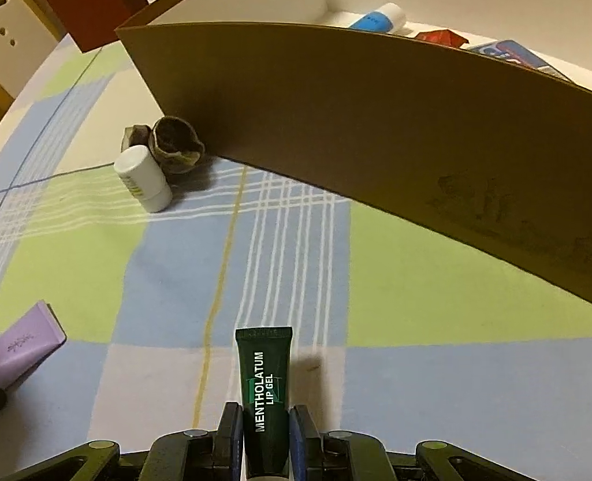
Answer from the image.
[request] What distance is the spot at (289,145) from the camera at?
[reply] From the lens, the spot at (289,145) is about 256 mm away.
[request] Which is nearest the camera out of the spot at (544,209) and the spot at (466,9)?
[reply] In this photo, of the spot at (544,209) and the spot at (466,9), the one closer to the camera is the spot at (544,209).
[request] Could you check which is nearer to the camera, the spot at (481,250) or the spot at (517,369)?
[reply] Of the spot at (517,369) and the spot at (481,250), the one nearer the lens is the spot at (517,369).
